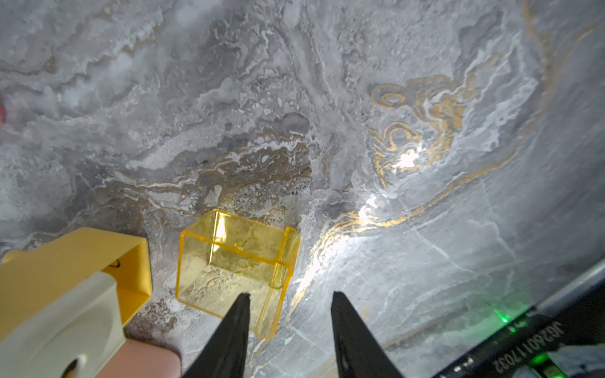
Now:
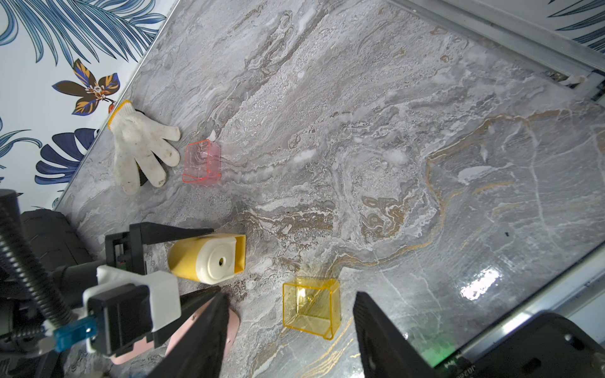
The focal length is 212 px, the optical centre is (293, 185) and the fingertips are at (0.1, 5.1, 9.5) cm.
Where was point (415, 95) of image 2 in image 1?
out of view
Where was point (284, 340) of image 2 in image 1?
[261, 359]
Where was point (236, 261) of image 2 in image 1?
[135, 288]
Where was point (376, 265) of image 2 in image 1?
[406, 221]
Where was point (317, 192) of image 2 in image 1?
[260, 98]
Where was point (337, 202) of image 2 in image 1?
[312, 112]
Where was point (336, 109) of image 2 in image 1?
out of view
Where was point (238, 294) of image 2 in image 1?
[160, 323]
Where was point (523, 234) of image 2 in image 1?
out of view
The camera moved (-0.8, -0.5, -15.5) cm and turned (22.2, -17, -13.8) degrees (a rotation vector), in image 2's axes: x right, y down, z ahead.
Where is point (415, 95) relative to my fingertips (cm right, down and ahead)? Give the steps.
In image 1: out of view, so can't triangulate
Depth by eye ~ 24.4 cm
Right of the camera ~ 14.1 cm
Down from the camera ~ -9.7 cm
Offset = (right, down, depth) - fingertips = (14.1, -9.7, 24.4) - (0.1, 5.1, 9.5) = (14.0, -14.8, 14.9) cm
Between the fingers? no
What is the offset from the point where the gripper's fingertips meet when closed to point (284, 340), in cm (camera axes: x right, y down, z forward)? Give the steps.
In image 1: (261, 359)
Lens distortion: small
Without the rotation = (261, 359) rotated by (-22.2, 17, 13.8) degrees = (249, 543)
Shift in y = 543 - 340 = 203 px
Pixels from centre = 543 - 185 = 358 px
Depth = (focal length * move down - pixels from centre * move ahead) / shift = (212 * (-0.5) - 358 * (-15.5)) / 203 = (-106 - (-5549)) / 203 = 5443 / 203 = 26.8 cm
Right of the camera ~ -1.1 cm
Down from the camera ~ 18.4 cm
Offset = (right, down, depth) - fingertips = (-1.1, 18.4, 26.8) - (0.1, 5.1, 9.5) = (-1.2, 13.3, 17.3) cm
Between the fingers? no
